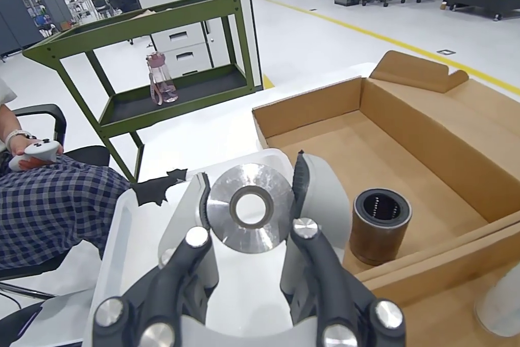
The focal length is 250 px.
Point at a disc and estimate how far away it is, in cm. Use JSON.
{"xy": [227, 193], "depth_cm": 11.4}
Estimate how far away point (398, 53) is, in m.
0.408
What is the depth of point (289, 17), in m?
3.667
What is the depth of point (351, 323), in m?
0.062
